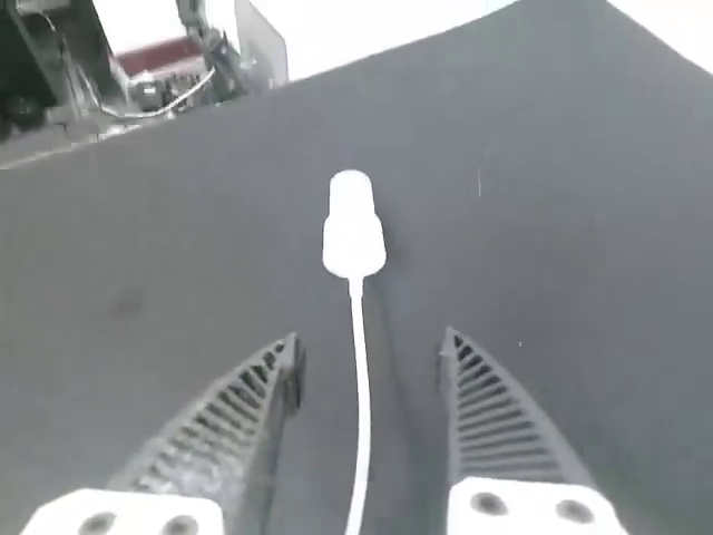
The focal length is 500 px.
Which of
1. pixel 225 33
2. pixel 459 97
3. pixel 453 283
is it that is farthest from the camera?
pixel 225 33

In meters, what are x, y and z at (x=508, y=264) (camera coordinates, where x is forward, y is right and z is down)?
(0.192, 0.060, 0.001)

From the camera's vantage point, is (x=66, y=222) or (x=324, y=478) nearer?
(x=324, y=478)

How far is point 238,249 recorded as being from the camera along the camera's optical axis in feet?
0.64

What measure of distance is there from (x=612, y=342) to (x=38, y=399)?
192 mm

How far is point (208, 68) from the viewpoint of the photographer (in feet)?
4.02

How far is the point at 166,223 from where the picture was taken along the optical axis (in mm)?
203

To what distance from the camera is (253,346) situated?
17.5cm

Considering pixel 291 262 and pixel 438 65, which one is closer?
pixel 291 262

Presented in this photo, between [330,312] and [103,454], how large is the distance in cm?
8.5

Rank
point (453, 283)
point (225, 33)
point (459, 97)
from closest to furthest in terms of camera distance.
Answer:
point (453, 283) → point (459, 97) → point (225, 33)

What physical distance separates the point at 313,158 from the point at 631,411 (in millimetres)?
153

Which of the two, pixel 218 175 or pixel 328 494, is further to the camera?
pixel 218 175

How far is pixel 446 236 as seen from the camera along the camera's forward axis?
0.20m

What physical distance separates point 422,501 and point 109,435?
0.10 m

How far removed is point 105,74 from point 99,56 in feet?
0.25

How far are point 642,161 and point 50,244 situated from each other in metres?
0.25

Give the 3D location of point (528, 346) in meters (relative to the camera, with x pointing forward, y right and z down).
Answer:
(0.172, 0.061, 0.029)

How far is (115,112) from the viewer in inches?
52.93

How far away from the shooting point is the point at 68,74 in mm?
1425

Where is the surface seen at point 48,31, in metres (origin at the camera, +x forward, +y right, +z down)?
(1.393, -0.828, -0.632)

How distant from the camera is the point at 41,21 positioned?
1370 millimetres

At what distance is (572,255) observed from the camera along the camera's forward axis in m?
0.19
